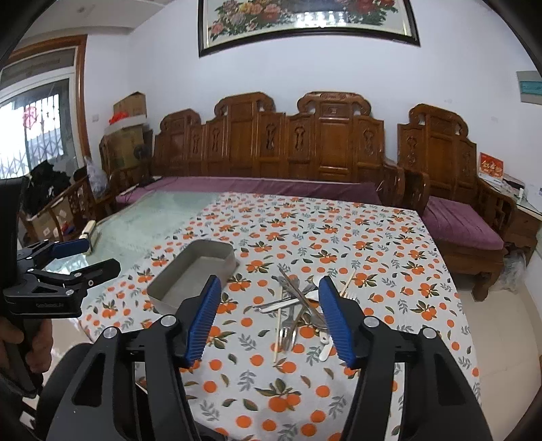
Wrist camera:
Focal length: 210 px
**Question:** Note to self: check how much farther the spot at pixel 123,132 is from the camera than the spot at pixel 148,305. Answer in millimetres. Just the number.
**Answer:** 1151

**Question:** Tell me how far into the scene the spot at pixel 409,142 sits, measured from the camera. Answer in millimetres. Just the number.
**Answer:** 1110

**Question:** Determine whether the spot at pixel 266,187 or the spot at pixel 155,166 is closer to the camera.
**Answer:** spot at pixel 266,187

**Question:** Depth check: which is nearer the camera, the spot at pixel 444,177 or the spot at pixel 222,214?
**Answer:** spot at pixel 222,214

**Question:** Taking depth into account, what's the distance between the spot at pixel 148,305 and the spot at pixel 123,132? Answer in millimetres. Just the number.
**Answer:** 2000

